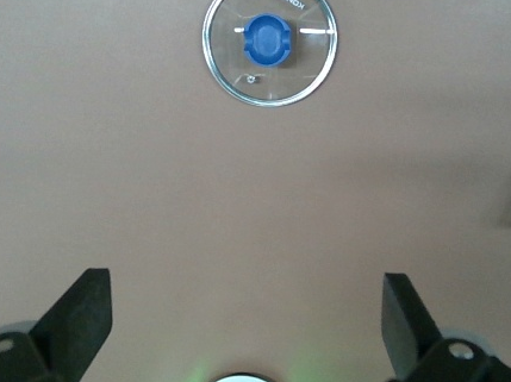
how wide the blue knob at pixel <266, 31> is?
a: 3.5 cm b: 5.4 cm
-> b
